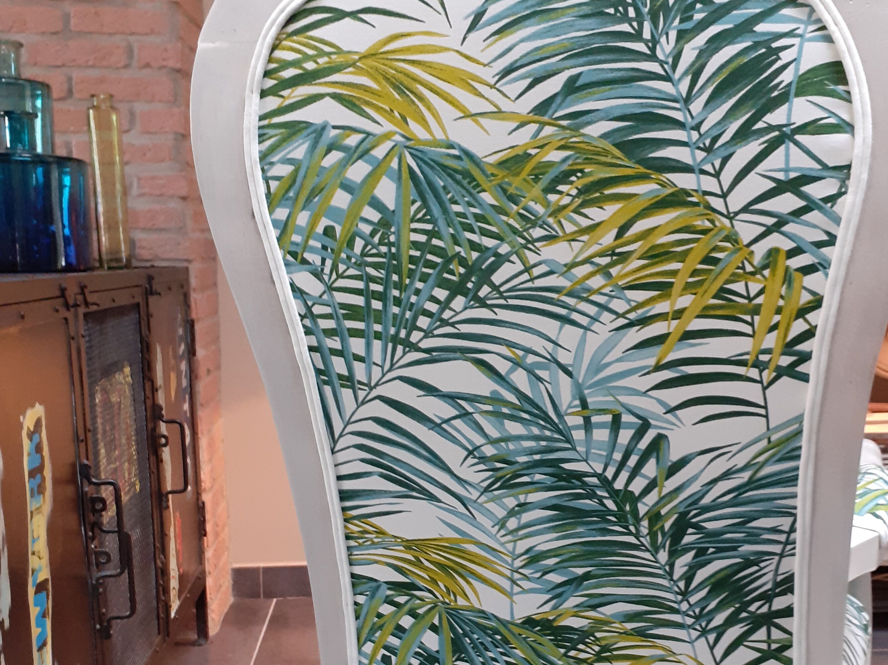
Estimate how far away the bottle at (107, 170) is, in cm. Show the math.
Edges: (102, 93), (116, 267)
Real size ≈ 31.7 cm
Size in the image = √((116 - 102)² + (267 - 93)²) = 175 px
Focal length ≈ 1070 px
Distance = focal length · real size / size in the image = 1070 · 31.7 / 175 = 193.8 cm
